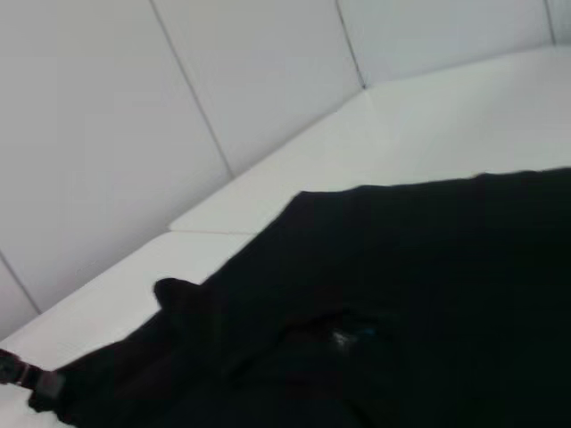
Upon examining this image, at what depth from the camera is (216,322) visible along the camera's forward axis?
19.43 inches

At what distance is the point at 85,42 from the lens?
80.4cm

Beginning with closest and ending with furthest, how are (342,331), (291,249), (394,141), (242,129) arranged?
(342,331) < (291,249) < (394,141) < (242,129)

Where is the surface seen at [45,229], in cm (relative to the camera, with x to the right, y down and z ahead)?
(-35.4, 2.1, 78.8)

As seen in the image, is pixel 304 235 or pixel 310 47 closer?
pixel 304 235

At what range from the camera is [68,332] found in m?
0.647

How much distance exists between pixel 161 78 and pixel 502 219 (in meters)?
0.613

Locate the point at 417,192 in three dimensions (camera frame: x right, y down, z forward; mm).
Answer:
(139, -25, 591)

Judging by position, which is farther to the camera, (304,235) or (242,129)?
(242,129)

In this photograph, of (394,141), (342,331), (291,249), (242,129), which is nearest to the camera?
(342,331)

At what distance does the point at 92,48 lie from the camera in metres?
0.810

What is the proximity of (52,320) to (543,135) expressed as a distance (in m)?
0.635

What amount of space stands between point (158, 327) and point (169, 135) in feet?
1.485

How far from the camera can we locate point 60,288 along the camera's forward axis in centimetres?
80.4

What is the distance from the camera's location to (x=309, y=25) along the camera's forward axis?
1066mm

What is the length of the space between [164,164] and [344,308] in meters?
0.543

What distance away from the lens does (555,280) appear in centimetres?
37.1

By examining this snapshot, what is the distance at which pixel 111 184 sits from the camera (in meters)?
0.842

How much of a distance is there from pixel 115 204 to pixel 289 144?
34.4 centimetres

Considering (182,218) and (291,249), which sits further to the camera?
(182,218)

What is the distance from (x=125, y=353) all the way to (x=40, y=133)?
1.382 feet

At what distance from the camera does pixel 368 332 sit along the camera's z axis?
402 mm

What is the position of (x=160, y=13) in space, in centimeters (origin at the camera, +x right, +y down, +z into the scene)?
(-20.9, -32.3, 87.2)
